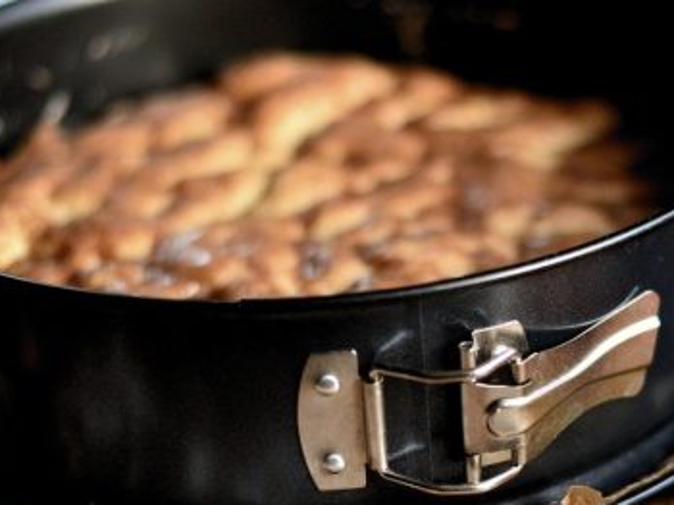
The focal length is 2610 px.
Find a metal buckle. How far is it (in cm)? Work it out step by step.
Pixel: (486, 399)
Opposite edges: (301, 446), (651, 353)
Size in pixels = √((651 − 301)² + (446 − 353)²) = 362 px
True size ≈ 9.2 cm
Depth = focal length × true size ÷ size in pixels = 2610 × 9.2 ÷ 362 = 66.3 cm
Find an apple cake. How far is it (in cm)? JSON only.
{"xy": [291, 186], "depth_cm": 80.1}
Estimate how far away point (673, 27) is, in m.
0.847
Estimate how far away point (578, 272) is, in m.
0.663
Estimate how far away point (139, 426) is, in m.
0.667
